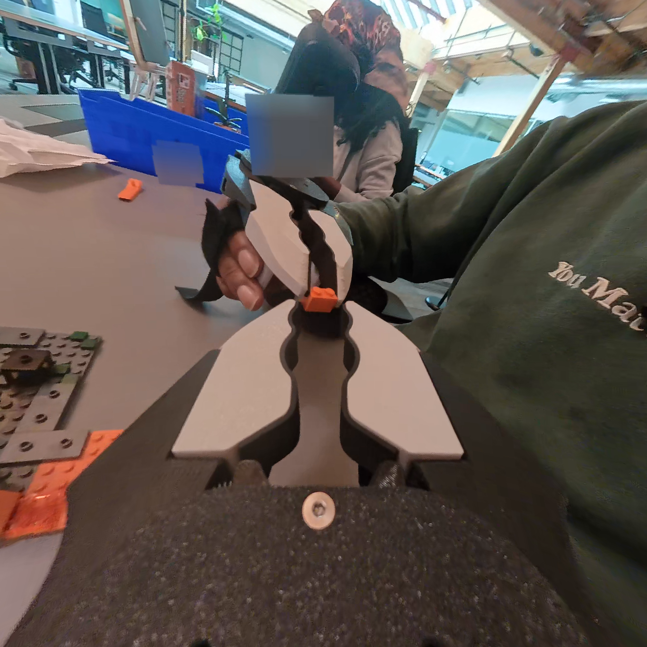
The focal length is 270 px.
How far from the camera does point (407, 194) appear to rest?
1.351 feet

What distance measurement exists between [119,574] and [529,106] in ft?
19.969

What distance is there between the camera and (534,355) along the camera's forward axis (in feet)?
0.692

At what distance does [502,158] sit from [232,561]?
1.397 ft

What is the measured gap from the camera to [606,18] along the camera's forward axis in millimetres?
3404

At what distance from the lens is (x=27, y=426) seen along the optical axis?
5.90 inches

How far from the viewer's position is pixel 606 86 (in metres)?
3.745

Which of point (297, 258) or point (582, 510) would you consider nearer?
point (297, 258)

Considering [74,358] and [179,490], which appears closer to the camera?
[179,490]

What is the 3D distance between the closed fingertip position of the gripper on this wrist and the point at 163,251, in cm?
28.4

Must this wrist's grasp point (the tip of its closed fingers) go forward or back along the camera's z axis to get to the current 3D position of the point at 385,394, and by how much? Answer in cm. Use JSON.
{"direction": "back", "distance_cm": 6.6}

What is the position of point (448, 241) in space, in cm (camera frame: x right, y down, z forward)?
(16.9, -11.1, 36.7)

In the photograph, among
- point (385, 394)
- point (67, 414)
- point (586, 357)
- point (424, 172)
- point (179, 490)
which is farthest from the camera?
point (424, 172)

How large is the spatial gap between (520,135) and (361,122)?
5.476 m

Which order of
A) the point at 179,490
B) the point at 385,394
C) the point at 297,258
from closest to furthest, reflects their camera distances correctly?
the point at 179,490
the point at 385,394
the point at 297,258

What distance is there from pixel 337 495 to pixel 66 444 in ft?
0.575

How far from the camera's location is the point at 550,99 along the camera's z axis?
4442mm

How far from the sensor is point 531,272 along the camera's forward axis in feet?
0.789

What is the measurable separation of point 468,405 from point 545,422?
0.577 ft

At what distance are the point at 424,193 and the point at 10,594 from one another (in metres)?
0.490

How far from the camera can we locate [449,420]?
2.79 inches

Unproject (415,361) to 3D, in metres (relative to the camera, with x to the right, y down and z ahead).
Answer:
(0.031, 0.013, 0.090)

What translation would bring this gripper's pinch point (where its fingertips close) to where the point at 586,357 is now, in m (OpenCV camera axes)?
(0.184, 0.033, 0.044)

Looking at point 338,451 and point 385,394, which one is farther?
point 338,451

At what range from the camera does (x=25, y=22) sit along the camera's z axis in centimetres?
198.7

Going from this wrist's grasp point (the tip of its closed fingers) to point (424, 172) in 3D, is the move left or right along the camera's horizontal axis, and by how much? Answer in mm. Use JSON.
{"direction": "right", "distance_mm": 1757}

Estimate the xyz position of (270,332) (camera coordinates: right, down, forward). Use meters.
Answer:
(-0.020, 0.003, 0.102)
